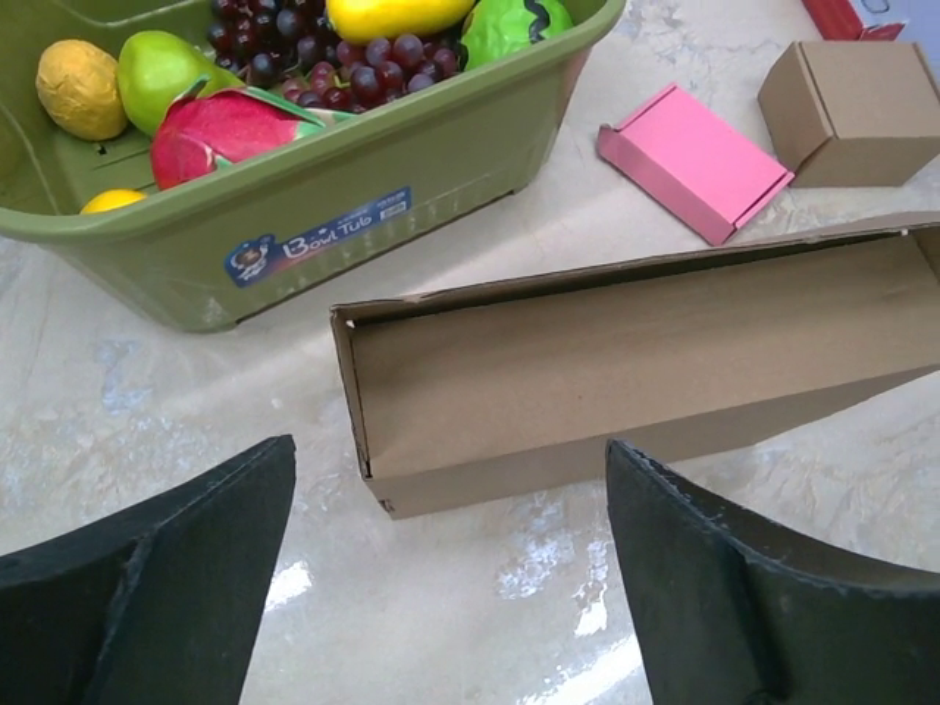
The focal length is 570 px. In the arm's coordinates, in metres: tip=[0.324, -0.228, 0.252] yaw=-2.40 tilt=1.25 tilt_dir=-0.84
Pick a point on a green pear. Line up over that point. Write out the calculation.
Green pear: at (157, 65)
Where the gripper would land: (444, 540)
Error right in the image: about -0.195 m
Error up in the image: about 0.287 m
Image right, in the arm's axes = (cos(yaw), sin(yaw)) = (cos(-2.40), sin(-2.40)) = (-0.737, -0.675)
Image up, in the arm's axes = (-sin(yaw), cos(yaw)) = (0.675, -0.737)
Move = error right * image right + error up * image up = -0.195 * (-0.737, -0.675) + 0.287 * (0.675, -0.737) = (0.337, -0.080) m
New position = tip + move = (0.324, -0.228) + (0.337, -0.080) = (0.661, -0.308) m
Length of the move = sqrt(0.337^2 + (-0.080)^2) = 0.346 m
Lined up already (within 0.02 m)? 0.346 >= 0.02, so no
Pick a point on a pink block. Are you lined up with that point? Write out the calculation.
Pink block: at (673, 147)
Where the gripper would land: (444, 540)
Error right in the image: about 0.179 m
Error up in the image: about 0.302 m
Image right, in the arm's axes = (cos(yaw), sin(yaw)) = (cos(-2.40), sin(-2.40)) = (-0.737, -0.675)
Image up, in the arm's axes = (-sin(yaw), cos(yaw)) = (0.675, -0.737)
Move = error right * image right + error up * image up = 0.179 * (-0.737, -0.675) + 0.302 * (0.675, -0.737) = (0.072, -0.343) m
New position = tip + move = (0.324, -0.228) + (0.072, -0.343) = (0.396, -0.571) m
Length of the move = sqrt(0.072^2 + (-0.343)^2) = 0.350 m
Lined up (within 0.02 m)? 0.350 >= 0.02, so no
